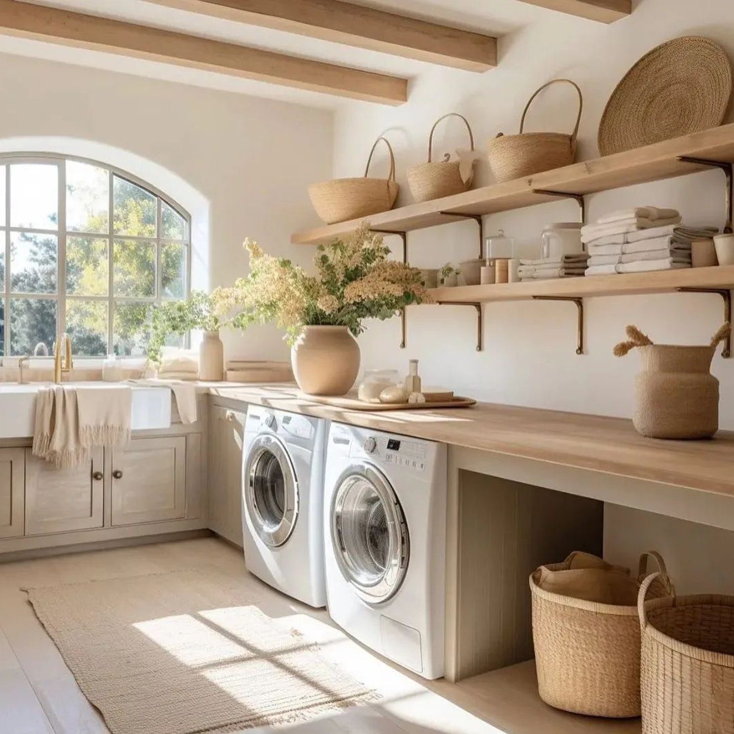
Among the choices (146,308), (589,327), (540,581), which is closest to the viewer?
(540,581)

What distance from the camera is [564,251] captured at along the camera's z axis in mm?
3123

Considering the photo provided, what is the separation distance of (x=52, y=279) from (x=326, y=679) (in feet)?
9.72

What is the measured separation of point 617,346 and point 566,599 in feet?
2.48

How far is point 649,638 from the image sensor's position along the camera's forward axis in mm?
2037

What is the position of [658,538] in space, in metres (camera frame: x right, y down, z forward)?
(0.99, 0.58, 2.81)

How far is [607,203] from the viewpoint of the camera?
125 inches

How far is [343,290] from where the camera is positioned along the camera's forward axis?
11.7 feet

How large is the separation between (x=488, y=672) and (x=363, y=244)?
2.00 metres

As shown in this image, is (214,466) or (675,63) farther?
(214,466)

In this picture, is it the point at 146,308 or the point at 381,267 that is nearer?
the point at 381,267

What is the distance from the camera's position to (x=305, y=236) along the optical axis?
15.8 feet

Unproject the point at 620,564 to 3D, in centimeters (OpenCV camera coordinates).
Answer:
(90, 70, 295)

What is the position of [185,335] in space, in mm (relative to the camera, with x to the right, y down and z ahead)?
(-1087, -186, 4957)

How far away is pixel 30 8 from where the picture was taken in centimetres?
357

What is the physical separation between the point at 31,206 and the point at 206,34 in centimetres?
143

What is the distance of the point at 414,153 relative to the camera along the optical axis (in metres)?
4.36

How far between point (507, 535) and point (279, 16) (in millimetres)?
2188

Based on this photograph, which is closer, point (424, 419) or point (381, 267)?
point (424, 419)

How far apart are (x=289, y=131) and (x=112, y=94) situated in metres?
1.06

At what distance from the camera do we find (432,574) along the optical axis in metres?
2.60

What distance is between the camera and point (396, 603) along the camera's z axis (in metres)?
2.74

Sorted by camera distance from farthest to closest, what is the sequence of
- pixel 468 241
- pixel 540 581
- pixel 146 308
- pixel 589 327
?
pixel 146 308 → pixel 468 241 → pixel 589 327 → pixel 540 581
